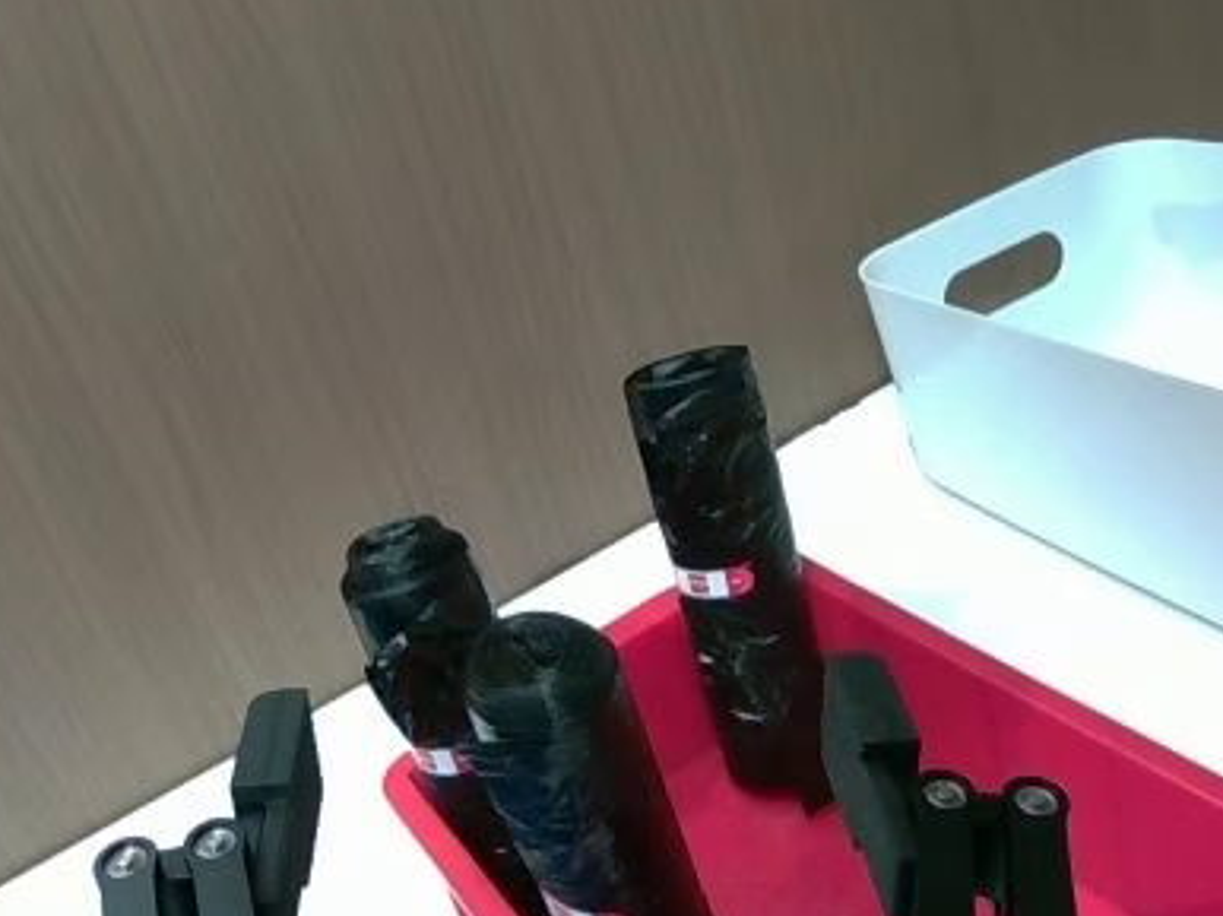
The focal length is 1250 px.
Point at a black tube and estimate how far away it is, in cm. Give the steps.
Position in the image: (565, 755)
Edges: (510, 828), (656, 776)
Size in the image = √((656 − 510)² + (828 − 776)²) = 155 px
Real size ≈ 3.9 cm
Depth = focal length × real size / size in the image = 1250 × 3.9 / 155 = 31.5 cm
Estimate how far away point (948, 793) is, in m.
0.16
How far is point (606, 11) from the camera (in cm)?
60.4
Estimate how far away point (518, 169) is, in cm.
59.8
